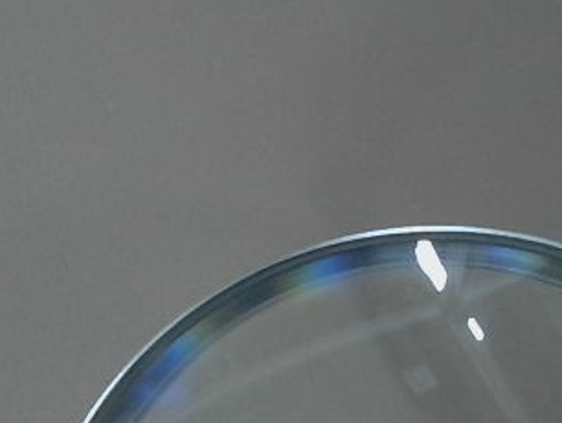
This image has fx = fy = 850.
[request] So how far away from us is the point at column 39, row 392 in this picture?
[reply] 28.2 cm
[request] Quick one: depth of the point at column 133, row 293?
[reply] 27.9 cm
[request] depth from camera for the point at column 333, row 120
[reply] 27.2 cm
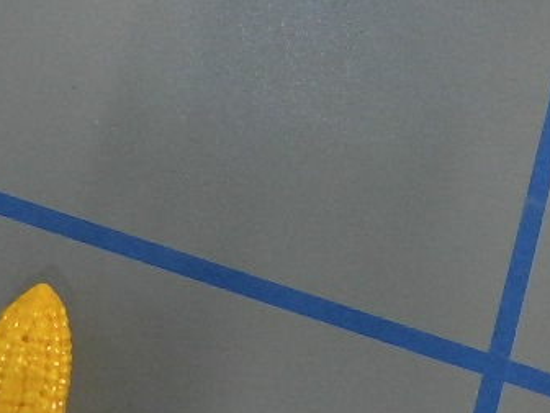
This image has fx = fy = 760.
[request] So how far away from us is the point at column 131, row 18 in this picture?
[reply] 35.4 cm
[request] Quick one: depth of the point at column 303, row 292?
[reply] 35.1 cm
[request] depth from camera for the point at column 275, row 118
[reply] 35.8 cm
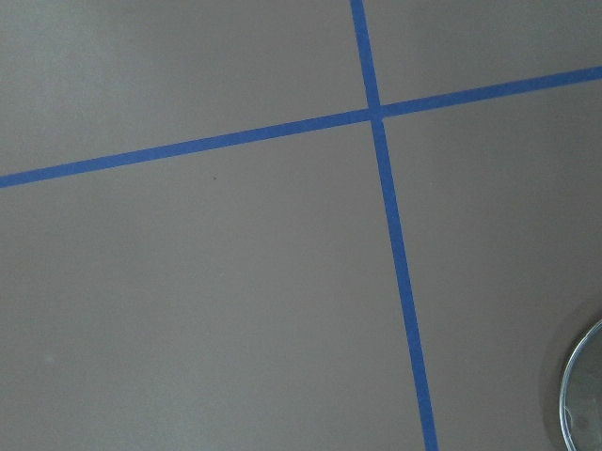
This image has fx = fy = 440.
[request] So how far away from us is the point at column 516, row 215 in this picture?
[reply] 34.7 cm
[request] Quick one: depth of the point at column 523, row 420?
[reply] 34.7 cm
[request] depth from camera for the point at column 580, row 171
[reply] 34.4 cm
